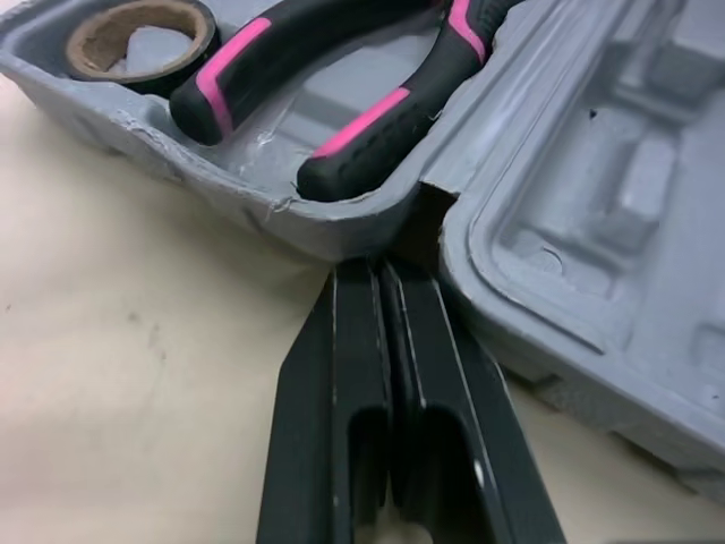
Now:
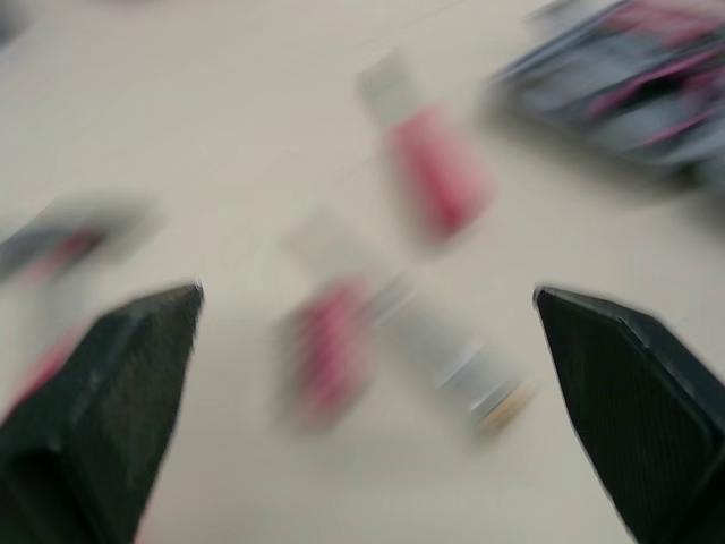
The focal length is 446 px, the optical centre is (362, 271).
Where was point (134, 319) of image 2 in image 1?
on the gripper
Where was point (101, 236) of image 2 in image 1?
out of view
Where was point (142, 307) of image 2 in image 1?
on the gripper
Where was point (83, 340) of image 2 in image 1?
on the gripper
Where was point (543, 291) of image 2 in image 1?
on the gripper
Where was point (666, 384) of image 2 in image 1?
on the gripper
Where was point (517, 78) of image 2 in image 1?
out of view
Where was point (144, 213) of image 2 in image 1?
out of view
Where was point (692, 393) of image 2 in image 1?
on the gripper
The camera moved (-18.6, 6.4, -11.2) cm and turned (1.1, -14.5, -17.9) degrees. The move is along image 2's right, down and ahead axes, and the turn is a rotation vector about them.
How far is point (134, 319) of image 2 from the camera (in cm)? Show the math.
Match in image 1: it moves with the camera, so can't triangulate
Depth ≈ 7.1 cm
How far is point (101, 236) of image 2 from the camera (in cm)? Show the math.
Match in image 1: out of view, so can't triangulate
Depth ≈ 22.5 cm
